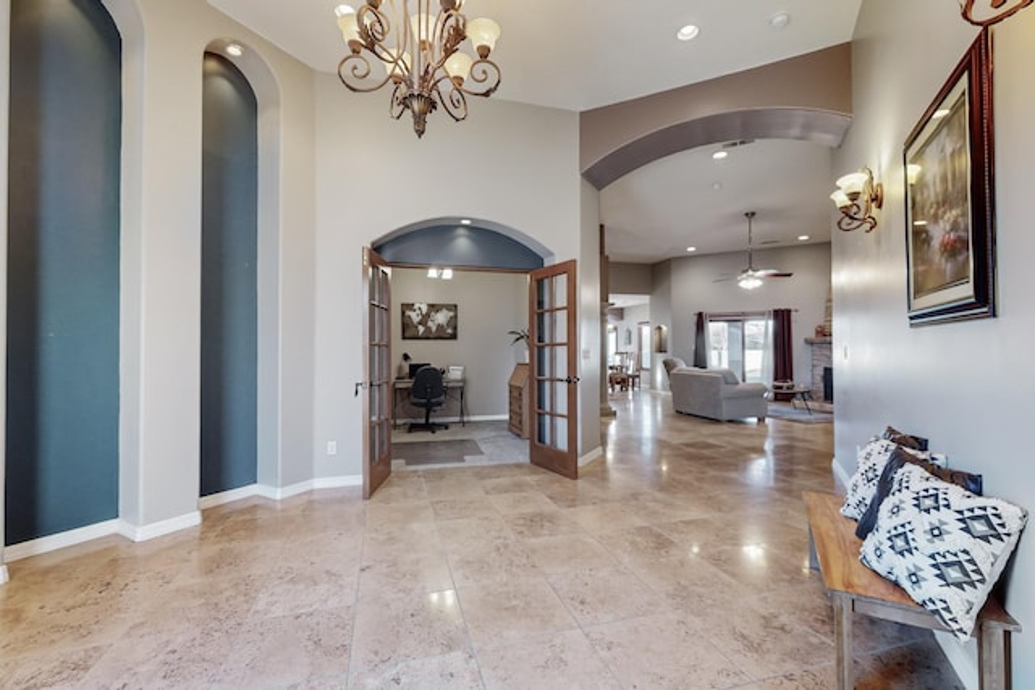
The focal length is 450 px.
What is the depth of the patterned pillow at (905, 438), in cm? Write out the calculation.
Edge pixels: (883, 431), (928, 447)
True size ≈ 23.2 cm
Apparent size = √((928 − 883)² + (447 − 431)²) = 48 px
Depth = focal length × true size / apparent size = 450 × 23.2 / 48 = 217.5 cm
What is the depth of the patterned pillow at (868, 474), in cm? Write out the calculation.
Edge pixels: (882, 438), (846, 517)
True size ≈ 41.8 cm
Apparent size = √((882 − 846)² + (517 − 438)²) = 87 px
Depth = focal length × true size / apparent size = 450 × 41.8 / 87 = 216.2 cm
